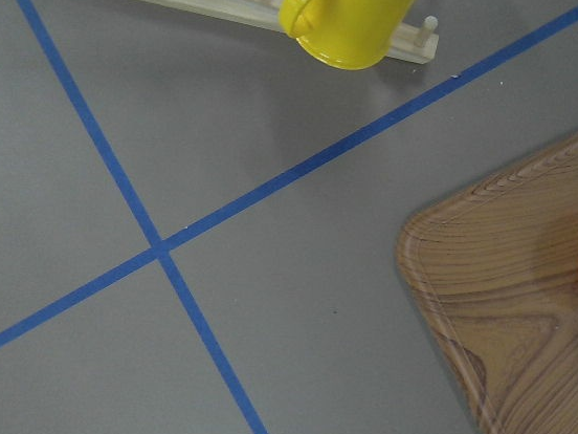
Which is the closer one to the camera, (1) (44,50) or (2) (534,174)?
(2) (534,174)

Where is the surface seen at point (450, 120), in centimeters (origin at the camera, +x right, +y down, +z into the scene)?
(12.6, -7.5, 37.2)

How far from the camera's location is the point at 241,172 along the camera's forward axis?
382 mm

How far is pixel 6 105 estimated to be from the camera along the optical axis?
1.282ft

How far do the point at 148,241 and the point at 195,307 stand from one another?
0.064 meters

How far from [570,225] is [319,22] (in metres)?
0.236

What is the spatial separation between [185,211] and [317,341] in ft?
0.476

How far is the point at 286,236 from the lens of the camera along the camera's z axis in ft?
1.249

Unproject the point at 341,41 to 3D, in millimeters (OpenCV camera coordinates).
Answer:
(33, -109, 300)

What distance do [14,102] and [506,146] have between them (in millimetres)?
388

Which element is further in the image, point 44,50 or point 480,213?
point 44,50

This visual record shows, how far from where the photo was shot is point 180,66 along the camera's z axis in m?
0.383

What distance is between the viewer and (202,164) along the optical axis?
0.384 metres

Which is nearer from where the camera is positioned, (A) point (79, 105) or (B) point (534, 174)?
(B) point (534, 174)

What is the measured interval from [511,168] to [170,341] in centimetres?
29.5

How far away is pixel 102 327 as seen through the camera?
39.0 centimetres

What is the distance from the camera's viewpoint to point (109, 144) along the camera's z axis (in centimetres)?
38.7

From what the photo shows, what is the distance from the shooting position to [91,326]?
15.36 inches

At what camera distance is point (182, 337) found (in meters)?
0.386

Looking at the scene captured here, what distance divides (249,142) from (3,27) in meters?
0.217

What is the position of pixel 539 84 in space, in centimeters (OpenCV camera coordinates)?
(19.4, -10.3, 36.8)
